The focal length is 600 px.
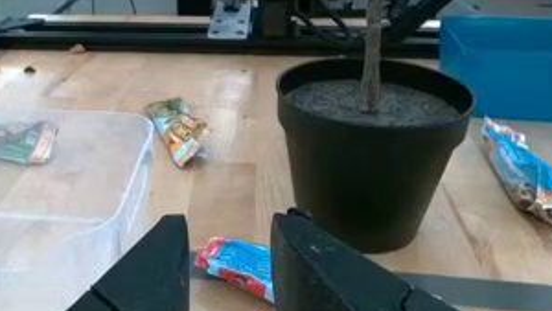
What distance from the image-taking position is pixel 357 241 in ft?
1.365

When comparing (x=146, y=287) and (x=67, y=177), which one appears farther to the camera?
(x=67, y=177)

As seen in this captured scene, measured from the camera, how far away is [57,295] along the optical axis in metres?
0.301

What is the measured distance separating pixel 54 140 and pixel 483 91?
41.4cm

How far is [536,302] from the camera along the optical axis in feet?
1.264

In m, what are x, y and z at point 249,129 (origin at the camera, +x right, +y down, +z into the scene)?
(-0.027, -0.025, 0.568)

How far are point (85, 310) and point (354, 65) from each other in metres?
0.410

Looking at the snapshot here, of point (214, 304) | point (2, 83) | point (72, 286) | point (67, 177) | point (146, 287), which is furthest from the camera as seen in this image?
point (2, 83)

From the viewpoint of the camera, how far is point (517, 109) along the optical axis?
0.625m

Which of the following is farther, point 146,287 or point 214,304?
point 214,304

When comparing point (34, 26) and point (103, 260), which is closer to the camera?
point (103, 260)

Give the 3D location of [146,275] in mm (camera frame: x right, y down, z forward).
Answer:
(-17, 16, 78)

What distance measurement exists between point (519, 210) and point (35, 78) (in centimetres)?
50.6

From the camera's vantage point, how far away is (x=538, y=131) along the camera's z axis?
60.5 cm

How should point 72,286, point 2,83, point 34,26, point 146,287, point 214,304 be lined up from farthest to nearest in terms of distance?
1. point 34,26
2. point 2,83
3. point 214,304
4. point 72,286
5. point 146,287

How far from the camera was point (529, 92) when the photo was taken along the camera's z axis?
2.014ft

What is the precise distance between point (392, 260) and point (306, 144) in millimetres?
95

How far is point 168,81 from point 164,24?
0.184m

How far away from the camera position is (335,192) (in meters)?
0.401

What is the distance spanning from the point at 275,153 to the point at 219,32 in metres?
0.307

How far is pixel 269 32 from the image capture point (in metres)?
0.756

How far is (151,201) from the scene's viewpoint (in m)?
0.446

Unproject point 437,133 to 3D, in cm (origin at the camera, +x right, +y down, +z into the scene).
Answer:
(9.2, -1.4, 37.2)
